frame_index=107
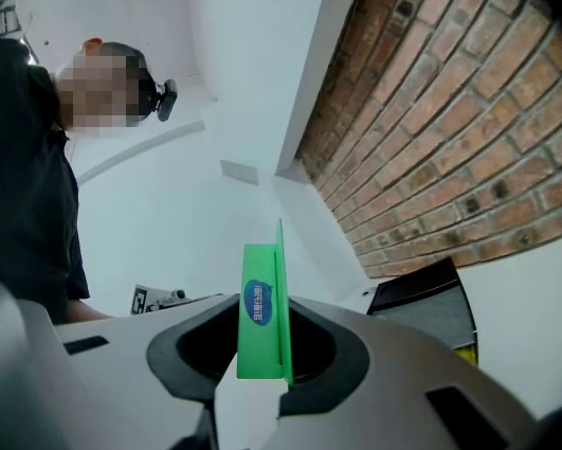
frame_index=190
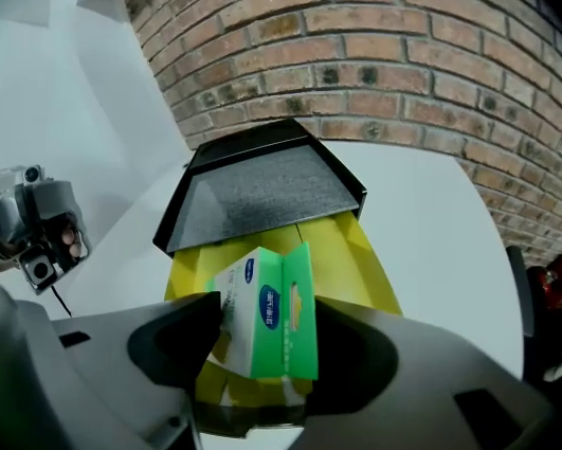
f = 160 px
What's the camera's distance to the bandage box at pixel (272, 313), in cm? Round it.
8 cm
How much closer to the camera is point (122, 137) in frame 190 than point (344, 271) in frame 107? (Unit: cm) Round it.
41 cm
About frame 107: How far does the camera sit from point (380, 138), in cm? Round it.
40 cm
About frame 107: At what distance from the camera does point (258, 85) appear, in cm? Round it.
52 cm
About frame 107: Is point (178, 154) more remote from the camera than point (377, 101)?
yes
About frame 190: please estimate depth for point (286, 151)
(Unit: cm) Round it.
22 cm
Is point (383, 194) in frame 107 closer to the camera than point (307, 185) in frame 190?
no
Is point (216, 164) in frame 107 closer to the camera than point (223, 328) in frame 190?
no
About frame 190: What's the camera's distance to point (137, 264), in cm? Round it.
22 cm
